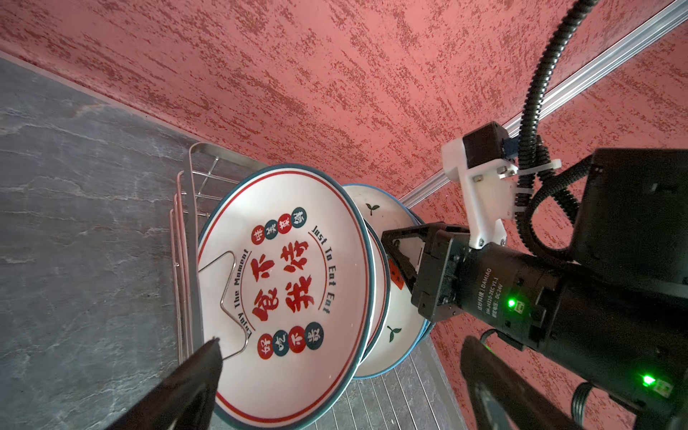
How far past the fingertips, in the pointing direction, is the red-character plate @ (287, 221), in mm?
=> Only counting the approach direction, the red-character plate @ (287, 221) is forward of the fingertip plane by 141 millimetres.
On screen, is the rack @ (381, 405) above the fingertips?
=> No.
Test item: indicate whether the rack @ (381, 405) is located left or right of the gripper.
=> Measured against the claw, the rack @ (381, 405) lies right.
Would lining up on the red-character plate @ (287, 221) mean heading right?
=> No
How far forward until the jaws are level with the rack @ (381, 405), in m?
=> The fingertips would come level with the rack @ (381, 405) after a forward move of 0.154 metres.
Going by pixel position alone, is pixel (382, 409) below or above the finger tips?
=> Pixel (382, 409) appears below the finger tips in the picture.
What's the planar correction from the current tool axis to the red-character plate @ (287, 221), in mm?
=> The sideways and vertical offset from the gripper's axis to the red-character plate @ (287, 221) is 48 millimetres to the left and 21 millimetres down.
